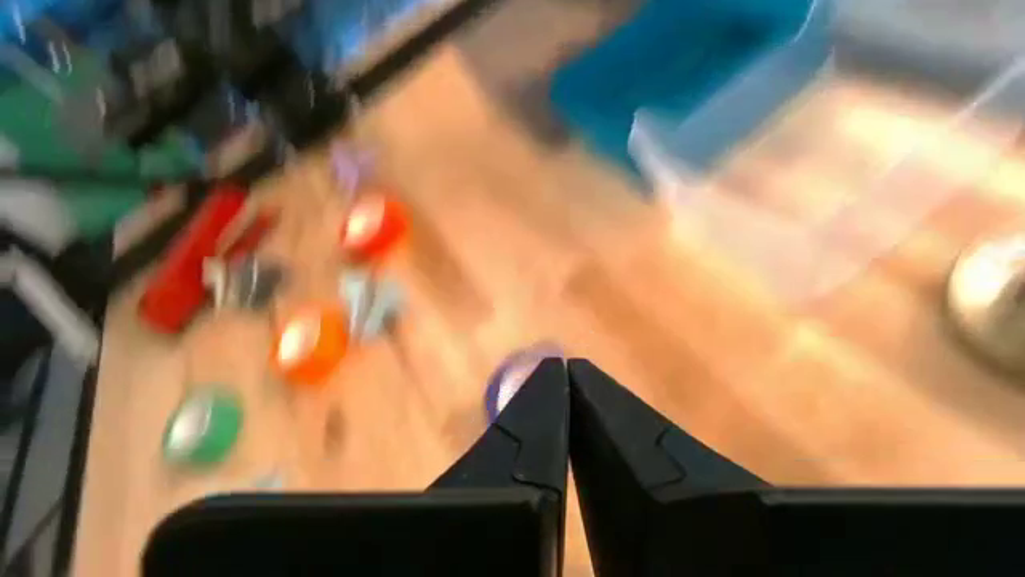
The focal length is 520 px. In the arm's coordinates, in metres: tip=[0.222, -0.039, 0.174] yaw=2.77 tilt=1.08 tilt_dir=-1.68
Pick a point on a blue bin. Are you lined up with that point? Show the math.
Blue bin: at (707, 63)
Spot straight below the gripper: (719, 548)
Gap right in the image: about 0.074 m (as if seen from straight overhead; perspective puts the point's pixel left of the landing spot)
Gap up in the image: about 0.377 m
Image right, in the arm's axes = (cos(yaw), sin(yaw)) = (cos(2.77), sin(2.77)) = (-0.932, 0.363)
Image up, in the arm's axes = (-sin(yaw), cos(yaw)) = (-0.363, -0.932)
Move = gap right * image right + gap up * image up = 0.074 * (-0.932, 0.363) + 0.377 * (-0.363, -0.932) = (-0.206, -0.325) m
Target = tip + move = (0.222, -0.039) + (-0.206, -0.325) = (0.016, -0.364) m
Length of the move = sqrt((-0.206)^2 + (-0.325)^2) = 0.385 m
Lined up (within 0.02 m)? 0.385 >= 0.02, so no
